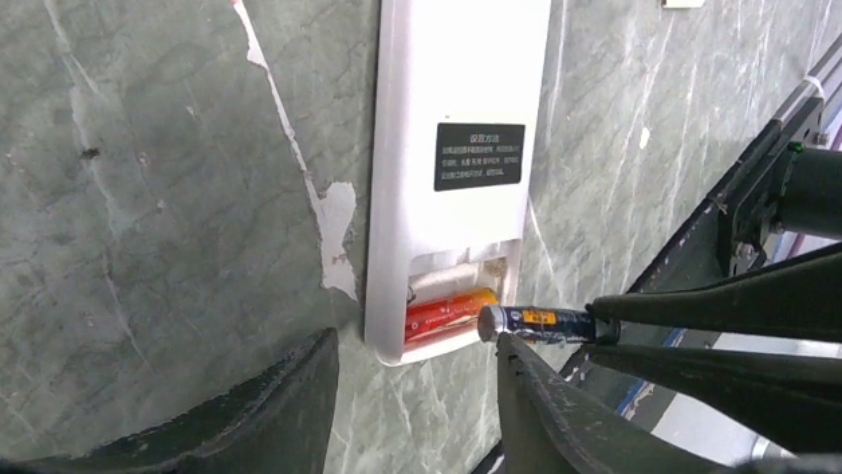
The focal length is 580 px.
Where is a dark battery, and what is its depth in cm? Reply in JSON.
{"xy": [542, 325], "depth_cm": 15.6}
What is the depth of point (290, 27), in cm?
12.7
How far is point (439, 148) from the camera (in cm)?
14.5
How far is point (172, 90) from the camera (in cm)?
11.2
